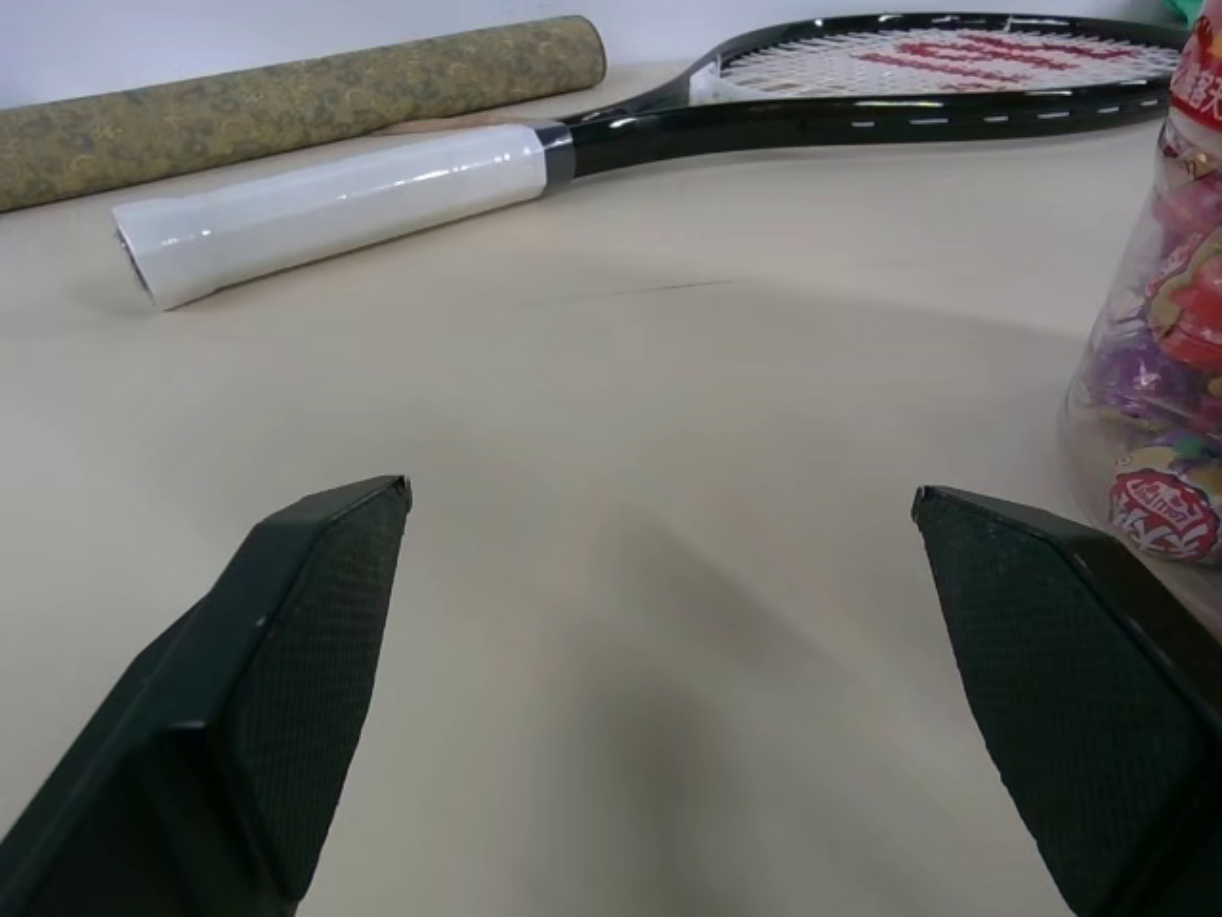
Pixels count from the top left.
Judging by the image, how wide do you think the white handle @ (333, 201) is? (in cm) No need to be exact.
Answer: 3
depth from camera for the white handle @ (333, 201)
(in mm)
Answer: 261
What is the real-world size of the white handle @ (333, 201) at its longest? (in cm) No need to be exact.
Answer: 16
